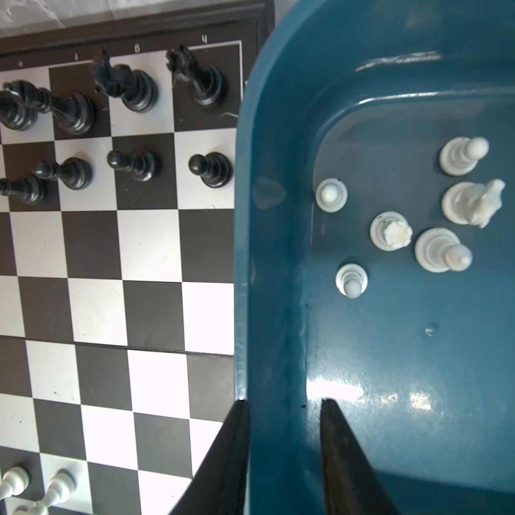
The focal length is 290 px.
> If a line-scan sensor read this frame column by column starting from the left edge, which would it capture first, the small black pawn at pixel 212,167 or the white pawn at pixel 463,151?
The small black pawn.
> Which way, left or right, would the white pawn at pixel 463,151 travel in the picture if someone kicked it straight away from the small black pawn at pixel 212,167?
Right.
